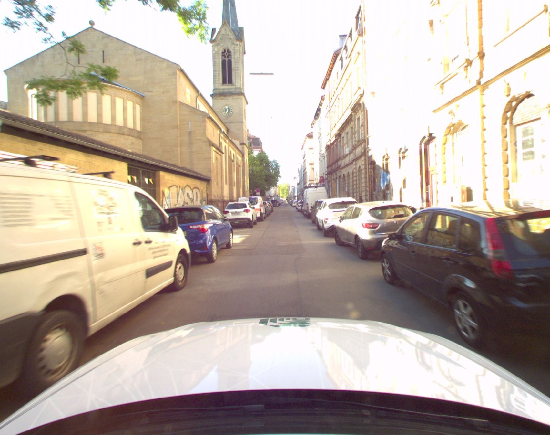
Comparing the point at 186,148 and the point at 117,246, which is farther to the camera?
the point at 186,148

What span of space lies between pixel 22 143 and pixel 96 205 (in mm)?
6358

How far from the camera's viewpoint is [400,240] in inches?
199

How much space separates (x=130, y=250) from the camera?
402cm

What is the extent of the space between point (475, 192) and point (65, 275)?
1012 centimetres

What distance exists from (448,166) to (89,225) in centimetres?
1131

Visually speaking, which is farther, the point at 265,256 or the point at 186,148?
the point at 186,148

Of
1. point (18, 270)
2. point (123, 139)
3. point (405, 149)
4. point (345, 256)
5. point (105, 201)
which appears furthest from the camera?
point (123, 139)

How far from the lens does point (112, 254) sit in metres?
3.59

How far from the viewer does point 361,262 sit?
7668 mm

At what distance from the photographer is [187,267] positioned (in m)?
6.35

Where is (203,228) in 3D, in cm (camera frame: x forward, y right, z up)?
(791, -177, -26)

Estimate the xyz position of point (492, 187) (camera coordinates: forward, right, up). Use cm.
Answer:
(857, 606, 83)

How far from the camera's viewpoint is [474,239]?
128 inches

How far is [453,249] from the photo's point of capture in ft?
11.4

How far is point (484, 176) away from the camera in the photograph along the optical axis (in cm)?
881

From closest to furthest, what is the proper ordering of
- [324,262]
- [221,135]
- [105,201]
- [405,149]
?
1. [105,201]
2. [324,262]
3. [405,149]
4. [221,135]

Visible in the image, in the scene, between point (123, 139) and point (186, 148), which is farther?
point (186, 148)

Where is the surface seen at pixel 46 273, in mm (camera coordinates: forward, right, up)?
(2656, -1879, -452)

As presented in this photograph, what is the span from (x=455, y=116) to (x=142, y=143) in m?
23.8

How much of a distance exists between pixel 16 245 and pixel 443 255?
4.17 m

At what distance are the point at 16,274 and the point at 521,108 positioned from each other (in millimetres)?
10195

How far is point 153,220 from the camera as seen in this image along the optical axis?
526 centimetres
